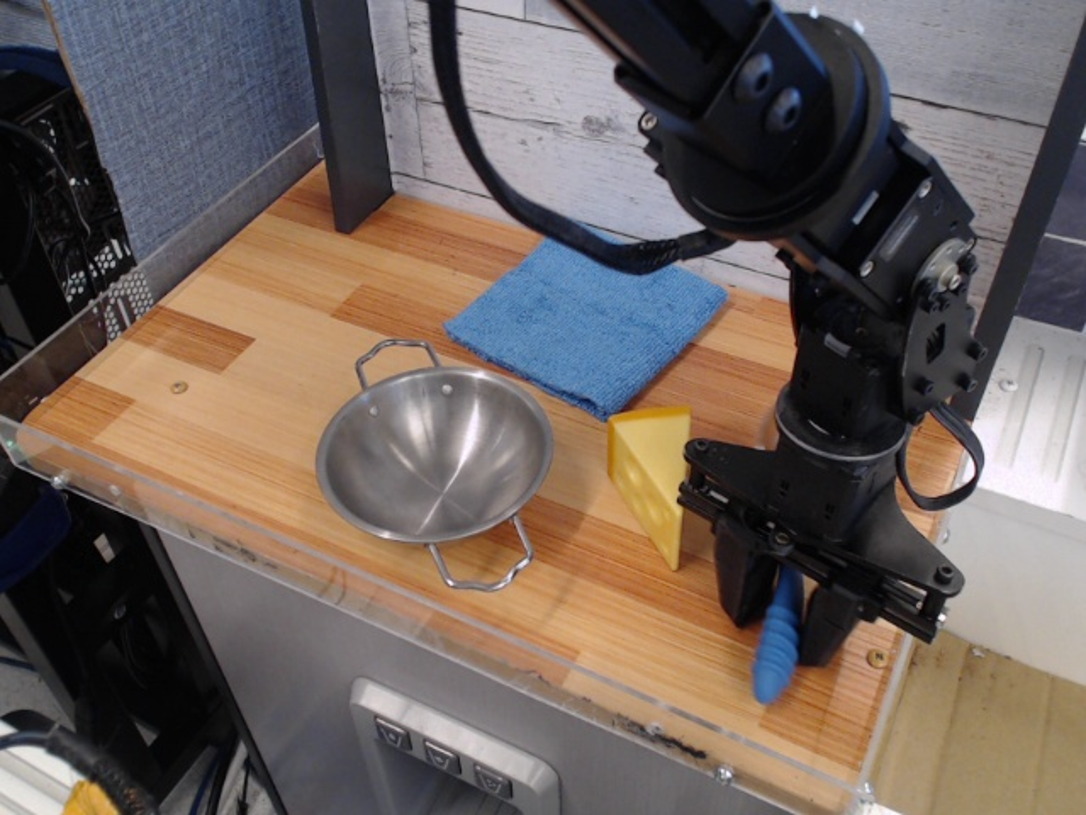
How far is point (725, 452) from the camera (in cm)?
37.5
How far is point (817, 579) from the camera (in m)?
0.365
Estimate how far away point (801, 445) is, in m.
0.315
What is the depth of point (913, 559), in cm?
33.8
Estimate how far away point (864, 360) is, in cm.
29.1
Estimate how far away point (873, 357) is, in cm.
29.1
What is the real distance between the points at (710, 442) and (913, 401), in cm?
9.3
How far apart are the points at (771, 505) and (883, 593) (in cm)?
4.8
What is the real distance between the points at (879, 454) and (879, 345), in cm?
3.6
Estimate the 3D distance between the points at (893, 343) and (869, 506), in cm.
7.9
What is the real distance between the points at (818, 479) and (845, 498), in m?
0.010
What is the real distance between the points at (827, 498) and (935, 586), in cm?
4.4
